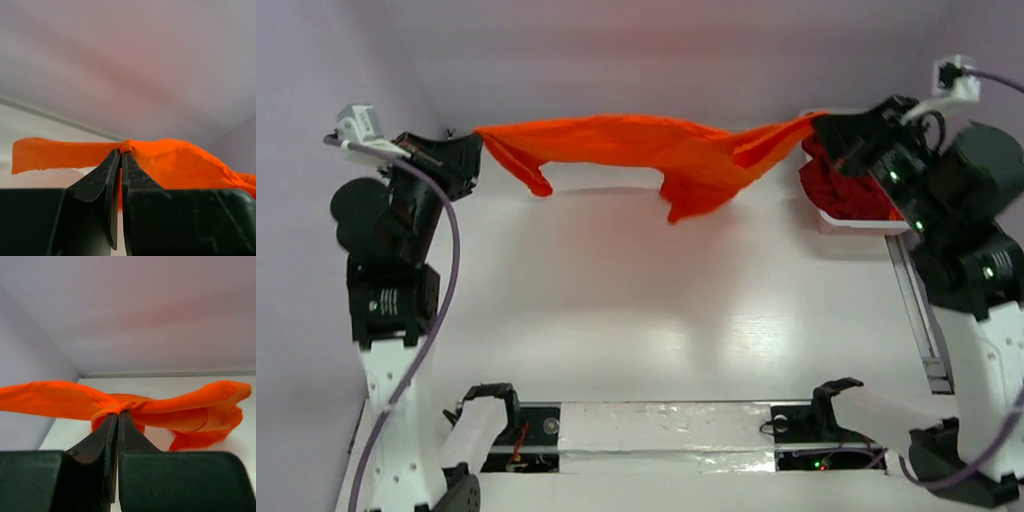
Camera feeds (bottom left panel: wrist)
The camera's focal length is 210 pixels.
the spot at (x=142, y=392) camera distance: 864 mm
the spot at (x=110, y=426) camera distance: 108 mm
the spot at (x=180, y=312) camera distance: 649 mm
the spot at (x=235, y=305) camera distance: 567 mm
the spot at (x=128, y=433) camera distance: 98 mm
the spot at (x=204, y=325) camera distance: 653 mm
